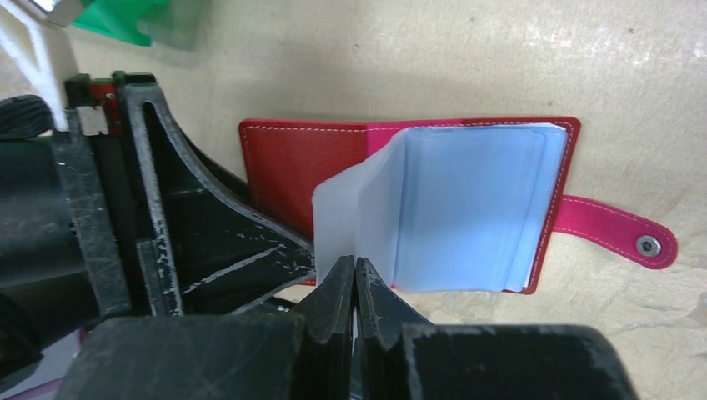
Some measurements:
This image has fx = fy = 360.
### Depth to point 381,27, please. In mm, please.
Maybe 191 mm.

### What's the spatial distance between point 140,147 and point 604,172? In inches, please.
They're about 8.0 in apart.

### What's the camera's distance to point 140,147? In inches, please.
Looks like 4.7 in.

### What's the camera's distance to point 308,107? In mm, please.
Close to 220 mm.

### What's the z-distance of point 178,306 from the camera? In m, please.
The depth is 0.146 m.

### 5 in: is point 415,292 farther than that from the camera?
Yes.

